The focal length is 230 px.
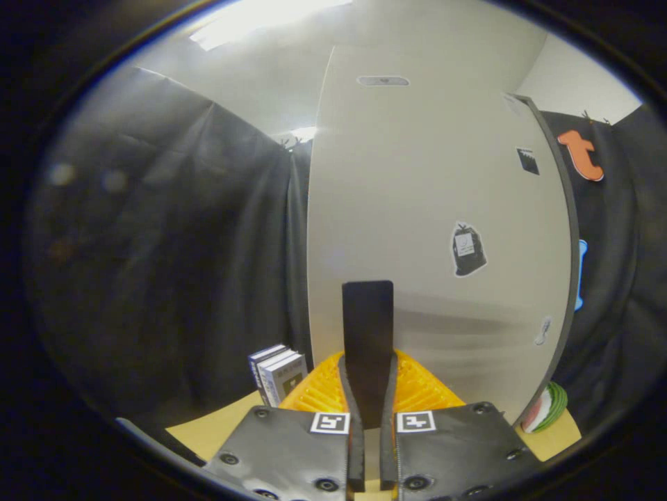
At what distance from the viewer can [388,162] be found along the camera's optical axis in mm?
166

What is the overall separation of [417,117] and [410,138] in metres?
0.03

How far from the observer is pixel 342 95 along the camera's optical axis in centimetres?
17.2

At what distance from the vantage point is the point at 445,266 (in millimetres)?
161

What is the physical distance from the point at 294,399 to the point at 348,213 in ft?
0.46

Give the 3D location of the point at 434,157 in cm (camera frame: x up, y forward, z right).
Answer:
(9.2, 16.4, 8.1)

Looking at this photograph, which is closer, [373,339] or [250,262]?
[373,339]

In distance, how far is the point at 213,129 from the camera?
66.5cm

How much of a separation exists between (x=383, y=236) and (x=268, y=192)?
94.1 cm

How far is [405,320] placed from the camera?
16.0 centimetres

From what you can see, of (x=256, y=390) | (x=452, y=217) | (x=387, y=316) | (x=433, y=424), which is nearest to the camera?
(x=433, y=424)

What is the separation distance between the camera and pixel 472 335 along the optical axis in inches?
6.20

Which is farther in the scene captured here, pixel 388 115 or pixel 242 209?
pixel 242 209

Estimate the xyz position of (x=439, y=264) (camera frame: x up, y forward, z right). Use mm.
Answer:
(-12, 161, 81)

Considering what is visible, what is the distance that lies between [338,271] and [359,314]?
0.05 meters

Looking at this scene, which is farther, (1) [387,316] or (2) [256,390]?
(2) [256,390]

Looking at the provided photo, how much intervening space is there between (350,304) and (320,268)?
47mm

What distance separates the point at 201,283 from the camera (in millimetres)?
688

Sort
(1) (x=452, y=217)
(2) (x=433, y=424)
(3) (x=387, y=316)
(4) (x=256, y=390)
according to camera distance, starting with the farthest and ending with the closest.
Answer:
(4) (x=256, y=390), (1) (x=452, y=217), (3) (x=387, y=316), (2) (x=433, y=424)

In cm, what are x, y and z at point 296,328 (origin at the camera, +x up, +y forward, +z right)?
(-42.4, 103.9, -19.2)

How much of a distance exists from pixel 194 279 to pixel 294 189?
0.67 metres

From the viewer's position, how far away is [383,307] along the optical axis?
0.12 m

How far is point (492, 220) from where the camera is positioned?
16.2 cm
